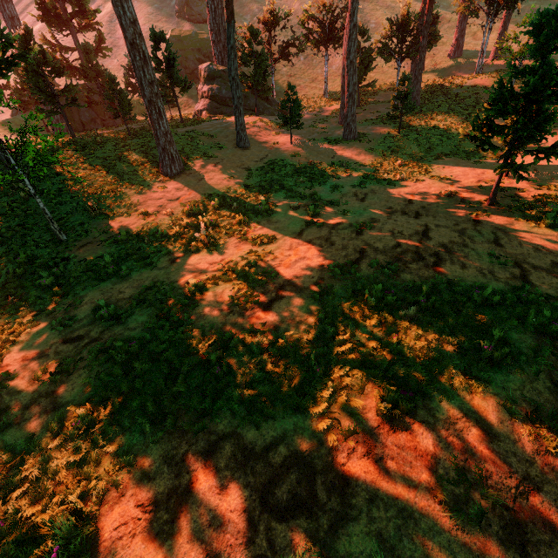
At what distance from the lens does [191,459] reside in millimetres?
4508

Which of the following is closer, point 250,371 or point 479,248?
point 250,371

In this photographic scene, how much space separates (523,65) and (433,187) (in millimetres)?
25118

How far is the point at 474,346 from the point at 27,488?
26.8 feet

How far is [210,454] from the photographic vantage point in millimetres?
4535

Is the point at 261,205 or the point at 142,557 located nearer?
the point at 142,557

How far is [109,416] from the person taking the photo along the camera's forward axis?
527 cm

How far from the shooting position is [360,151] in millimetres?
19219

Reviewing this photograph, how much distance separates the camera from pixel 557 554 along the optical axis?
335 cm

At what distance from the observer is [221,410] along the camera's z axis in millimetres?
5102

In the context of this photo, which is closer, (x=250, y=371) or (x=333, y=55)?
(x=250, y=371)

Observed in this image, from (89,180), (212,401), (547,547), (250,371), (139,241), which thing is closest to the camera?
(547,547)

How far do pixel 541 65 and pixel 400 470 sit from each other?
1272 centimetres

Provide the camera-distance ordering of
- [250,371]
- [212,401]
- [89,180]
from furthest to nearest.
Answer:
[89,180]
[250,371]
[212,401]

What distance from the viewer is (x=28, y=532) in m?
4.04

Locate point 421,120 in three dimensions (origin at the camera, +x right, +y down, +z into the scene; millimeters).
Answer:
(11089, -12310, 21703)

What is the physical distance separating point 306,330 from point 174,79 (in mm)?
23346

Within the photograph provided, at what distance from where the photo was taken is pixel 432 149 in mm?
19188

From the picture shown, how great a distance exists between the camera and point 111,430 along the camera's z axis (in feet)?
16.5

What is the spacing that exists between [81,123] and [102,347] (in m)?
30.2

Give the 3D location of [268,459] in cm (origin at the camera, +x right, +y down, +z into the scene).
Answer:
(-17, 283, 436)

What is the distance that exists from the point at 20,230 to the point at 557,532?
57.5 feet

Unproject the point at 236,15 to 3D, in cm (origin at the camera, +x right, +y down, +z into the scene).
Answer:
(-637, -3973, 4203)
